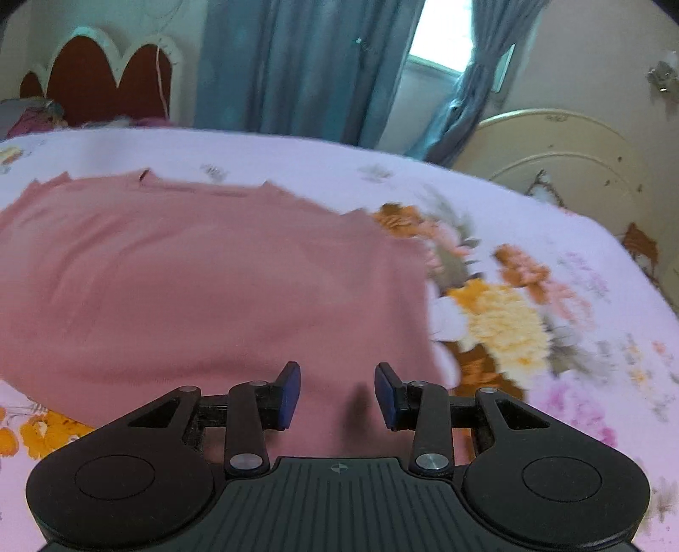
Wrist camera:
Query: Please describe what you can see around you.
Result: A pink piece of clothing is spread out on a pale, flower-patterned sheet, with my black gripper at the bottom of the view. Behind it are grey-blue curtains beside a bright window. There is a curved cream headboard on the right, and another with a brown panel at the far left.
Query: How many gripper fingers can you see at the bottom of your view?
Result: There are two gripper fingers.
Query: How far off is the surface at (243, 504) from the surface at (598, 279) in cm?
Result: Best guess: 56.2 cm.
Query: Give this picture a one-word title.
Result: Laundry
